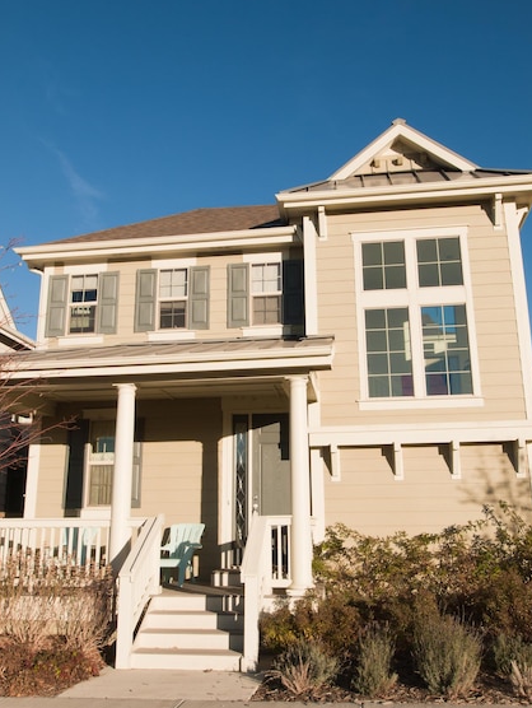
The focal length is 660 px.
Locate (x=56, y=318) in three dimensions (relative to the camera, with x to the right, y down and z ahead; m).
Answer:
(-3.61, -0.61, 11.50)

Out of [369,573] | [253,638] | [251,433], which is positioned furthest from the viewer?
[251,433]

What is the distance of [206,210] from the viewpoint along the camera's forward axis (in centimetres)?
1424

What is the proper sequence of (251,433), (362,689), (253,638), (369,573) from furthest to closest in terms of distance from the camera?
(251,433) > (369,573) > (253,638) > (362,689)

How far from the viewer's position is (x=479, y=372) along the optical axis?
30.9ft

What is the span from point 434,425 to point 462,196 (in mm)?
3552

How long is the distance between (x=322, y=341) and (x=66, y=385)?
3499 mm

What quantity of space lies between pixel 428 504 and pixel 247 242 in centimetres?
513

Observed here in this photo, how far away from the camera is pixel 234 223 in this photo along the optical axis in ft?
40.7

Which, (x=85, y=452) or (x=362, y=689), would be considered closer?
(x=362, y=689)

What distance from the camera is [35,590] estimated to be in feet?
24.4

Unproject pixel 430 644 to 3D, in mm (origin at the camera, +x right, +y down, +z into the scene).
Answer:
(1389, 2449, 5607)

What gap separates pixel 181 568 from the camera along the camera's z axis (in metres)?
9.05

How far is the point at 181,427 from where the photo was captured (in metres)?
10.7

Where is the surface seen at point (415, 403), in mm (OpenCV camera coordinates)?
(2134, 697, 9433)

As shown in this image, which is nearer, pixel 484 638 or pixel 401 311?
pixel 484 638

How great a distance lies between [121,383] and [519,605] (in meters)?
5.34

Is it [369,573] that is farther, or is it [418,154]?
[418,154]

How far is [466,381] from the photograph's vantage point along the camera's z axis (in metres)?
9.46

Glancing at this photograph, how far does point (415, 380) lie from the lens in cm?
959

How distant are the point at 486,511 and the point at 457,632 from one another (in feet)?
12.0

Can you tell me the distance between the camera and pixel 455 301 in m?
9.86

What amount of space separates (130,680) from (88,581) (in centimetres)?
144
